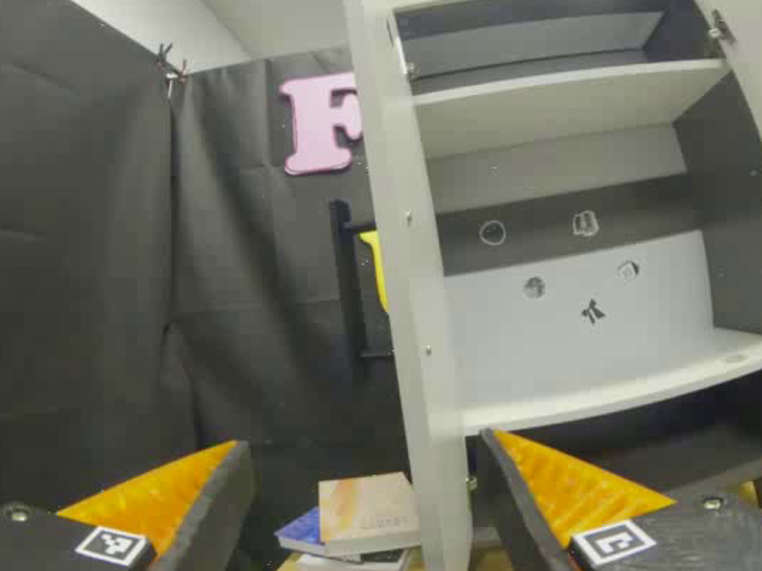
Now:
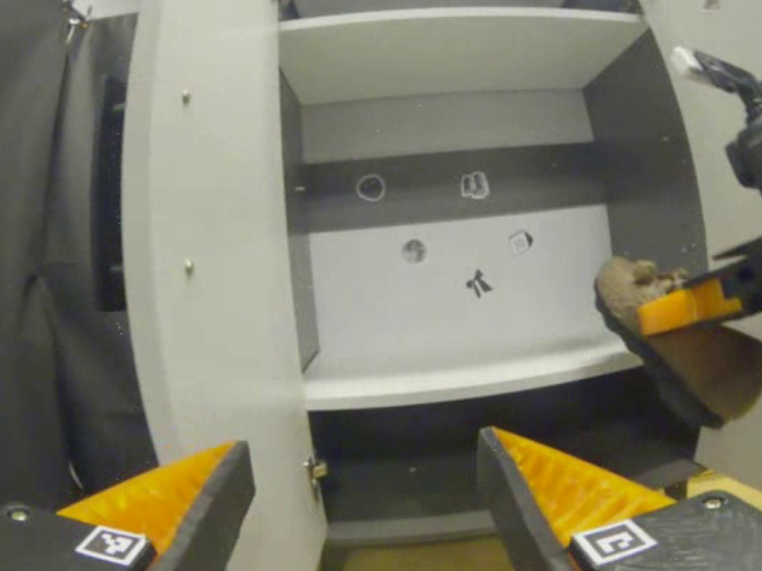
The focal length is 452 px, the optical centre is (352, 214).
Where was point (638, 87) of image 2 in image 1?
[722, 118]
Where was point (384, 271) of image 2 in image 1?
[509, 307]
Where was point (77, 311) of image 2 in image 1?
[210, 355]
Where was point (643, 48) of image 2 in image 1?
[727, 87]
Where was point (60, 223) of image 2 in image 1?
[189, 273]
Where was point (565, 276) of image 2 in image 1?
[669, 300]
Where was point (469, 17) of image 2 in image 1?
[579, 80]
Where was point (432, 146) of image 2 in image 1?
[547, 190]
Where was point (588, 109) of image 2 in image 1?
[680, 142]
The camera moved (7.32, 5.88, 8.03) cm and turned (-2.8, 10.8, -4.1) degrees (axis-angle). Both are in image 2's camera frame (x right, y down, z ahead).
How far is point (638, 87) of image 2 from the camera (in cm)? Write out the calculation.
Match in image 1: (722, 118)
Lens distortion: too large to triangulate
Depth ≈ 51.7 cm
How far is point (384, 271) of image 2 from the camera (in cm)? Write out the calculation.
Match in image 1: (509, 307)
Lens distortion: too large to triangulate
Depth ≈ 68.1 cm
